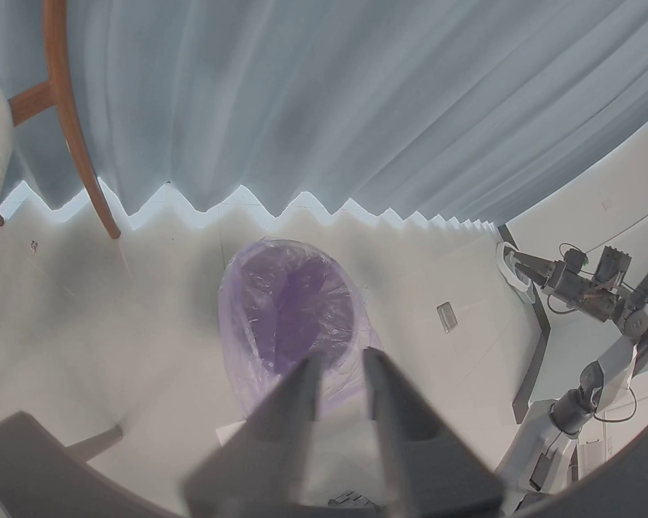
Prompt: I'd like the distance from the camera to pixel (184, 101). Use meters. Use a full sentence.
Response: Relative to the camera, pixel (184, 101) sits at a depth of 0.346m.

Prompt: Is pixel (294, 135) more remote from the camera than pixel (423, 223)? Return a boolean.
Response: False

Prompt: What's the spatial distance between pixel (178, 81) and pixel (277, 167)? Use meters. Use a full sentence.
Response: The direct distance between pixel (178, 81) and pixel (277, 167) works out to 0.295m.

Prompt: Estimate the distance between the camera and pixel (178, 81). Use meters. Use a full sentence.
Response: The image puts pixel (178, 81) at a depth of 0.303m.

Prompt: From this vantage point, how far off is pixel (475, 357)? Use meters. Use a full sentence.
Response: The distance between the lens and pixel (475, 357) is 0.927m.

